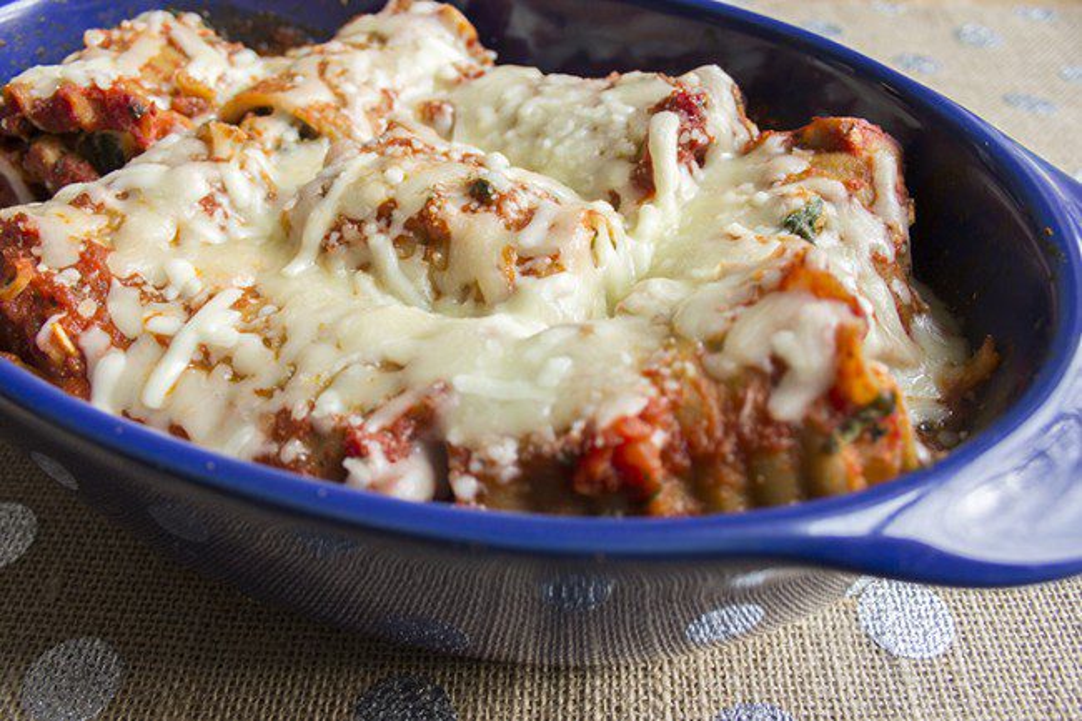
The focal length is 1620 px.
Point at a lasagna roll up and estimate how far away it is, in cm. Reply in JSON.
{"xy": [461, 232], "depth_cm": 37.6}
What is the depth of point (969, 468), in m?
0.311
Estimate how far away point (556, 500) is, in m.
0.335
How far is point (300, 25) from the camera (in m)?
0.521
